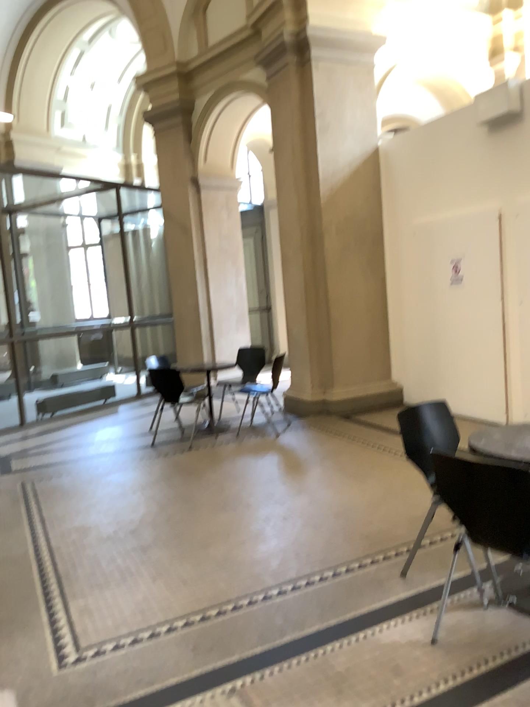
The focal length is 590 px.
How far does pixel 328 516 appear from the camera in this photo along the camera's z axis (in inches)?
148

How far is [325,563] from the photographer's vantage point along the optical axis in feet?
10.3

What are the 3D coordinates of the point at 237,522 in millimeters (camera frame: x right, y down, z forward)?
(-186, 1105, 3799)

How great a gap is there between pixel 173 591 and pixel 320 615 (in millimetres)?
786

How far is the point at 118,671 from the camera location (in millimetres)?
2369

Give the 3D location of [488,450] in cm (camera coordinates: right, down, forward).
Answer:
(97, 43, 256)

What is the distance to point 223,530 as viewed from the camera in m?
3.68

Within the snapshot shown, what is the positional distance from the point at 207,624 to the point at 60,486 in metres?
2.57

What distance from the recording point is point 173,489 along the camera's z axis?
4.55 metres

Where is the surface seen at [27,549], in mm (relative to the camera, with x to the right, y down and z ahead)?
(-1470, 1221, 3613)

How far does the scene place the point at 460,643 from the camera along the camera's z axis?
7.71 feet

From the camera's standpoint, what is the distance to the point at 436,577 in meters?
2.86

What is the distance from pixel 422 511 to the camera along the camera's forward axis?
376 centimetres

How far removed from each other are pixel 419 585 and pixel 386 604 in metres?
0.23

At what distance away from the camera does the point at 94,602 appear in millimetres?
2908
